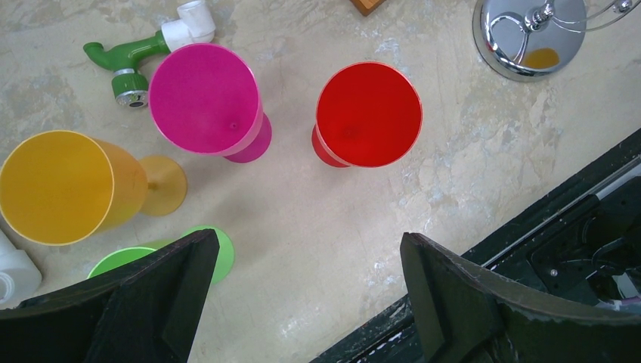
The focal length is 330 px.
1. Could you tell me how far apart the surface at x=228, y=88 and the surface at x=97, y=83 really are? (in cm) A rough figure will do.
roughly 21 cm
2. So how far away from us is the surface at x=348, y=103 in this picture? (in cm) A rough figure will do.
roughly 31 cm
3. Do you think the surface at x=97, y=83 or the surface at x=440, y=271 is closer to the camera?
the surface at x=440, y=271
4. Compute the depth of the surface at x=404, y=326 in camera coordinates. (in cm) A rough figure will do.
roughly 43 cm
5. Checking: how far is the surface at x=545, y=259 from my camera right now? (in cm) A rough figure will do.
roughly 43 cm
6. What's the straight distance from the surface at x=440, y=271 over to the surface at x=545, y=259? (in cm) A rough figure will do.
roughly 43 cm
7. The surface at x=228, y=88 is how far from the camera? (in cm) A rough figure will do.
roughly 30 cm
